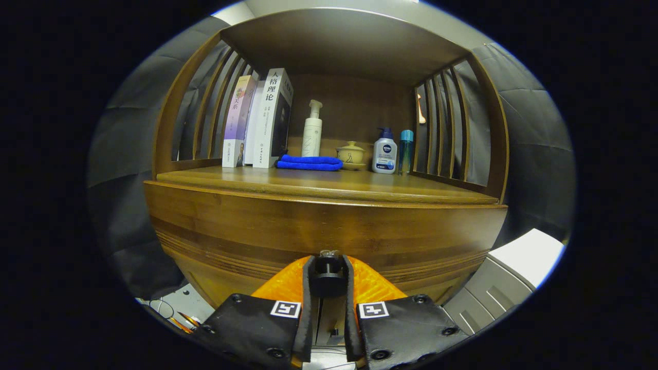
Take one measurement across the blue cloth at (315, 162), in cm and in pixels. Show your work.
Actual size ≈ 13.3 cm
Edges: (277, 161), (342, 164)
Size in pixels = √((342 − 277)² + (164 − 161)²) = 65 px
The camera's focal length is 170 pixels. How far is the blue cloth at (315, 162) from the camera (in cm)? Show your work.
Distance from the camera = focal length × actual size ÷ size in pixels = 170 × 13.3 ÷ 65 = 34.8 cm
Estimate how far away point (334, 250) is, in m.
0.156
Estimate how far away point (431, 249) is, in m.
0.167
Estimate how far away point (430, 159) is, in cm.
39.0
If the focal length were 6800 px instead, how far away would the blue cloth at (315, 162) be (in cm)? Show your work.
Distance from the camera = focal length × actual size ÷ size in pixels = 6800 × 13.3 ÷ 65 = 1391.4 cm
